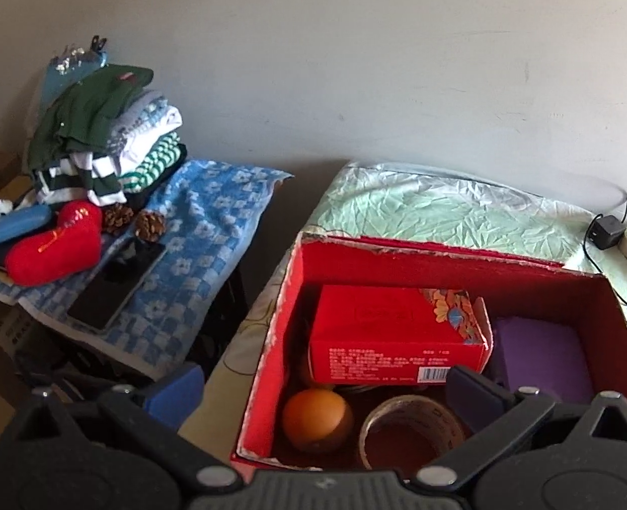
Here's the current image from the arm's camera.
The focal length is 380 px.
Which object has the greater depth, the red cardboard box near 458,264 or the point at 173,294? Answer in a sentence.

Of the red cardboard box near 458,264 and the point at 173,294, the more distant from the viewpoint is the point at 173,294.

